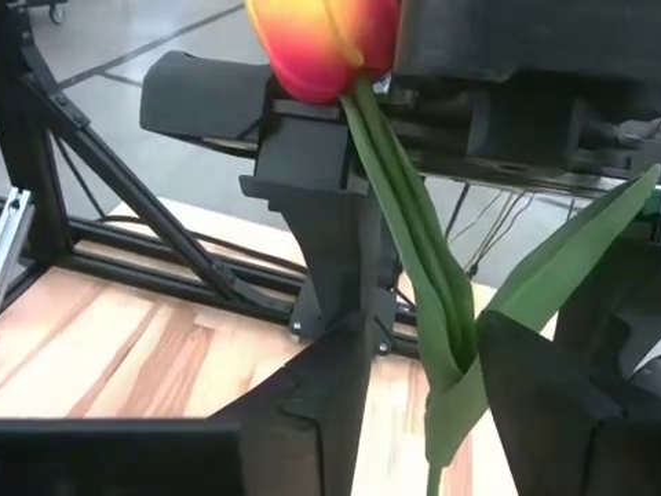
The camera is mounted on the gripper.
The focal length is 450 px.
How far away from the fingertips is the red-yellow tulip at [327, 43] in millimeters? The red-yellow tulip at [327, 43] is located 67 millimetres from the end effector's fingertips.
